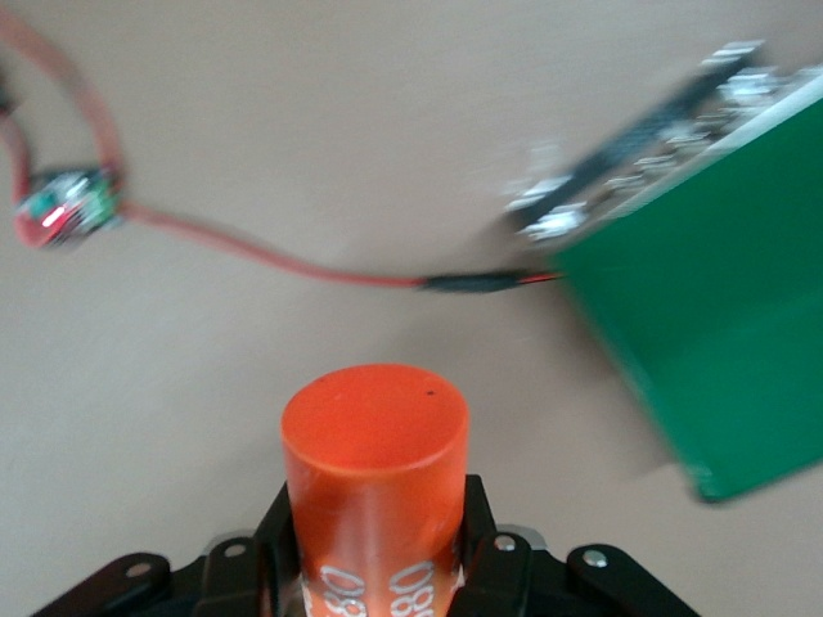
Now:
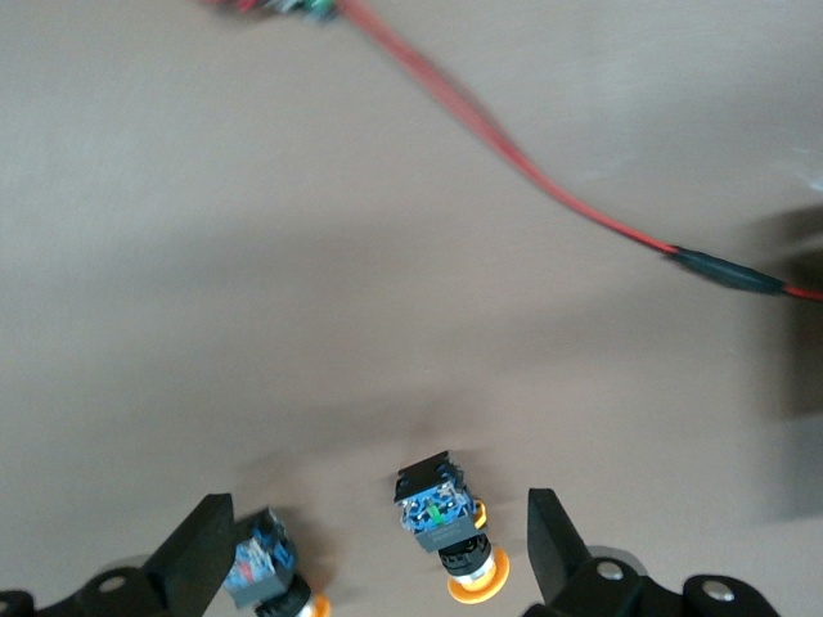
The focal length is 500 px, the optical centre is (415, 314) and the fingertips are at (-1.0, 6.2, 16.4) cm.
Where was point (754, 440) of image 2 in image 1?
[586, 405]
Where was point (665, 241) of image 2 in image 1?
[416, 276]
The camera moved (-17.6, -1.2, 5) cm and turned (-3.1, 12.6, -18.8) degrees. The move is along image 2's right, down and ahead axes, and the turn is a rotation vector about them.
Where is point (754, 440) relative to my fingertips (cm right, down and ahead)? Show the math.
In image 1: (586, 405)
Lens distortion: small
Corrected for the turn = (586, 405) rotated by (3.1, -12.6, 18.8) degrees = (439, 405)
Disparity in x = 439 − 754 = -315 px
Pixels from centre = 439 − 415 = 24 px
Depth = (focal length × move right − pixels from centre × move ahead) ÷ disparity = (500 × (-17.6) − 24 × 5) ÷ (-315) = (-8800 − 120) ÷ (-315) = -8920 ÷ (-315) = 28.3 cm
Right of the camera ≈ 19.4 cm
Down from the camera ≈ 7.2 cm
Offset = (right, down, depth) − fingertips = (19.4, 7.2, 28.3) − (-1.0, 6.2, 16.4) = (20.4, 1.0, 11.9) cm
Between the fingers? no
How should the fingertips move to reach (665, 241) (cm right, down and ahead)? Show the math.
In image 1: (416, 276)
Lens distortion: small
Corrected for the turn = (416, 276) rotated by (3.1, -12.6, 18.8) degrees = (323, 232)
Disparity in x = 323 − 665 = -342 px
Pixels from centre = 323 − 415 = -92 px
Depth = (focal length × move right − pixels from centre × move ahead) ÷ disparity = (500 × (-17.6) − (-92) × 5) ÷ (-342) = (-8800 − (-460)) ÷ (-342) = -8340 ÷ (-342) = 24.4 cm
Right of the camera = (x − centre x) × depth ÷ focal length = (665 − 415) × 24.4 ÷ 500 = 12.2 cm
Down from the camera = (y − centre y) × depth ÷ focal length = (241 − 314) × 24.4 ÷ 500 = -3.6 cm
Offset = (right, down, depth) − fingertips = (12.2, -3.6, 24.4) − (-1.0, 6.2, 16.4) = (13.2, -9.8, 8.0) cm
Between the fingers? no
